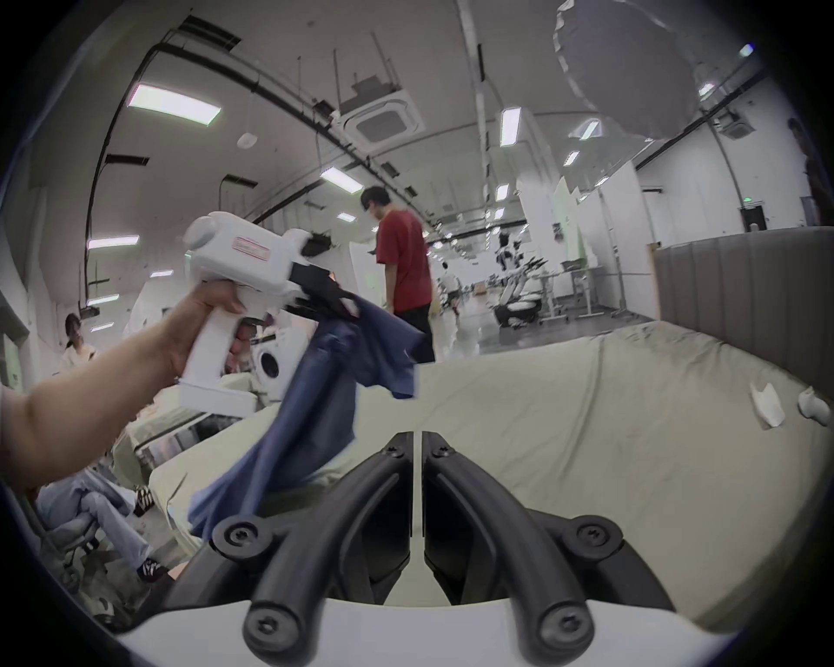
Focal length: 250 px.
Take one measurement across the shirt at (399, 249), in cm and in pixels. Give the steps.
True span ≈ 67.6 cm
Edges: (392, 210), (412, 309)
Apparent span = √((412 - 392)² + (309 - 210)²) = 101 px
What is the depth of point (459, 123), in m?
5.042
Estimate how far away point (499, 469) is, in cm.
38.4
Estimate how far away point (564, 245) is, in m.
5.028
